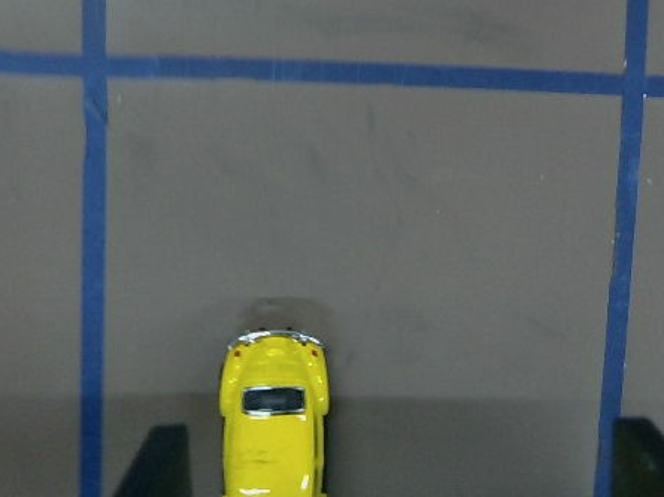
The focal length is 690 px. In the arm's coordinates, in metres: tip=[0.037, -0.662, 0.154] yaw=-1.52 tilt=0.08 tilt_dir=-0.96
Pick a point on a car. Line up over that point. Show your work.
Car: at (273, 384)
Going straight down, the gripper lands at: (350, 299)
Error right in the image ≈ -0.033 m
Error up in the image ≈ -0.026 m
Image right, in the arm's axes = (cos(yaw), sin(yaw)) = (cos(-1.52), sin(-1.52)) = (0.051, -0.999)
Image up, in the arm's axes = (-sin(yaw), cos(yaw)) = (0.999, 0.051)
Move = error right × image right + error up × image up = -0.033 × (0.051, -0.999) + (-0.026) × (0.999, 0.051) = (-0.028, 0.032) m
Target = tip + move = (0.037, -0.662) + (-0.028, 0.032) = (0.009, -0.630) m
Distance to move = √((-0.028)² + 0.032²) = 0.043 m
Lined up to begin with (within 0.02 m)? 0.043 ≥ 0.02, so no
